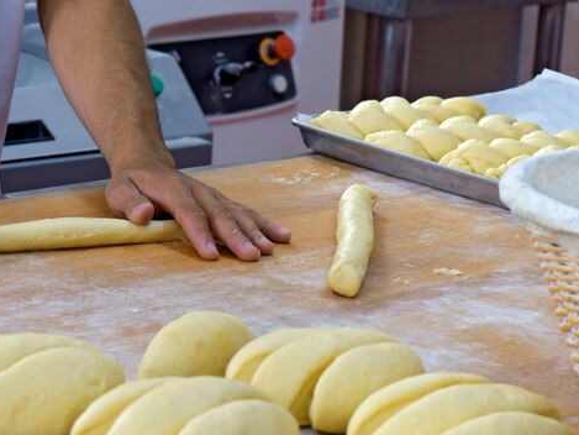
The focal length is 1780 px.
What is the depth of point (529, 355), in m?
1.643
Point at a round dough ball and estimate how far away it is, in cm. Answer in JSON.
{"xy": [17, 386], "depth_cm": 144.7}
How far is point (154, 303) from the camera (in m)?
1.736
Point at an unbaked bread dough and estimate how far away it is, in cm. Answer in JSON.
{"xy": [189, 431], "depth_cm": 135.6}
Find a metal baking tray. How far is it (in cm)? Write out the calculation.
Location: (396, 163)
Opposite edges: (293, 124), (505, 208)
Apparent span = sqrt((505 - 293)^2 + (208 - 124)^2) = 228 px
True span: about 27.9 cm
Depth = focal length * true span / apparent span = 1780 * 27.9 / 228 = 217.8 cm
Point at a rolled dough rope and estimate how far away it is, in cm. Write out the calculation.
Location: (352, 240)
Opposite edges: (345, 295), (361, 183)
Apparent span = sqrt((361 - 345)^2 + (295 - 183)^2) = 113 px
True span: about 11.9 cm
Depth = focal length * true span / apparent span = 1780 * 11.9 / 113 = 187.5 cm
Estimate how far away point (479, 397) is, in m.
1.413
